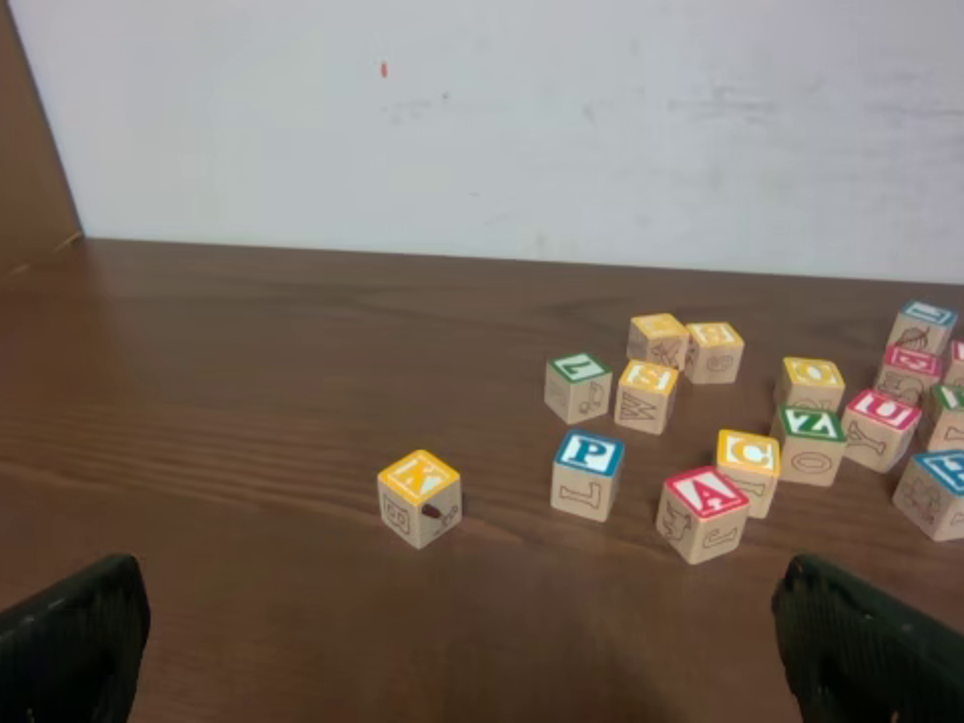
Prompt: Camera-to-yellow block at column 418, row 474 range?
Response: Approx. 31.8 cm.

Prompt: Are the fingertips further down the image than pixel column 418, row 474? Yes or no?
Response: Yes.

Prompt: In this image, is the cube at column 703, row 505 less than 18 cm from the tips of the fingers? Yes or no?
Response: No.

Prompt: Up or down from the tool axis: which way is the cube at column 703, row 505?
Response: Down.

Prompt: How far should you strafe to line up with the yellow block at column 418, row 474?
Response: 1.8 cm left.

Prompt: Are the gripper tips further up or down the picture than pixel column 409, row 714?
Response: Up.

